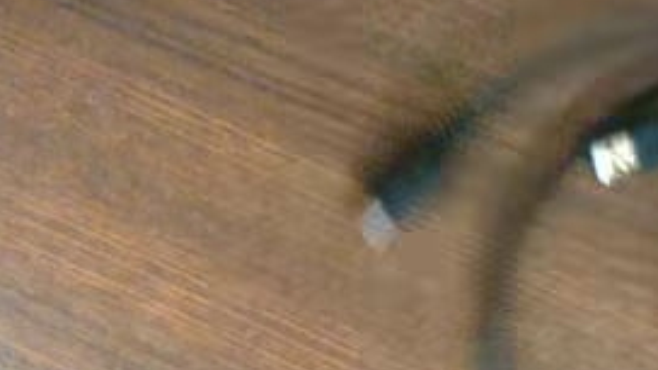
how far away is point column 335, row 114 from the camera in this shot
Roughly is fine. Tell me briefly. Maybe 26 centimetres.
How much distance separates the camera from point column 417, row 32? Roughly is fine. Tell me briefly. Estimated at 27 centimetres.
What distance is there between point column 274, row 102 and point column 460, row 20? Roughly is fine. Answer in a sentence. The distance is about 7 centimetres.
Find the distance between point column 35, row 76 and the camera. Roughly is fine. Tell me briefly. Close to 26 centimetres.
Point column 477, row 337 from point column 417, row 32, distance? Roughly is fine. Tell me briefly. Estimated: 10 centimetres.
